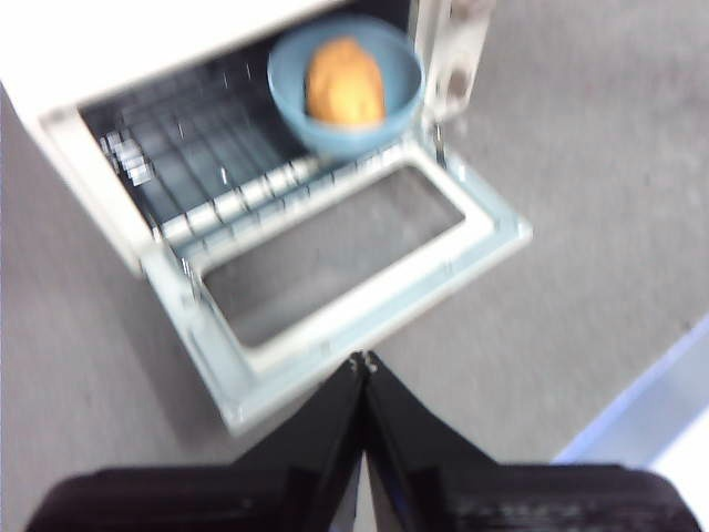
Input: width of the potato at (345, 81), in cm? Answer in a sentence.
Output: In reality, the potato at (345, 81) is 6.3 centimetres wide.
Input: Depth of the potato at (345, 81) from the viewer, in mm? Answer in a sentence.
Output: Along the camera's viewing axis, the potato at (345, 81) is 400 millimetres out.
